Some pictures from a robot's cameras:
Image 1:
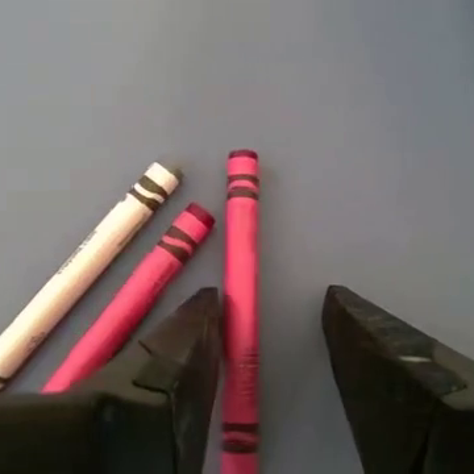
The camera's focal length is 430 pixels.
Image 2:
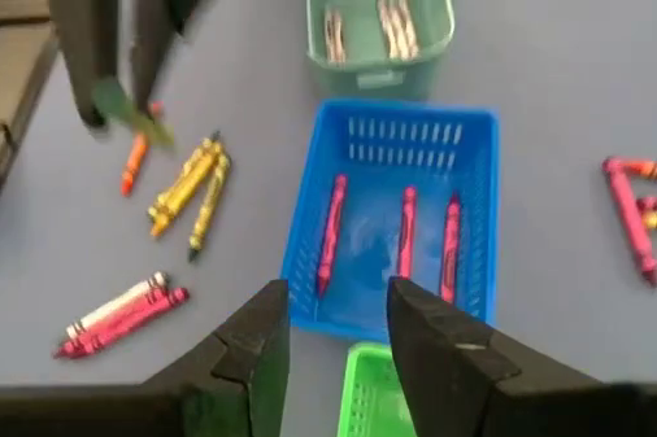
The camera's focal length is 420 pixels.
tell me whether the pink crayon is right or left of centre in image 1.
Left.
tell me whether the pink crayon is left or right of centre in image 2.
Right.
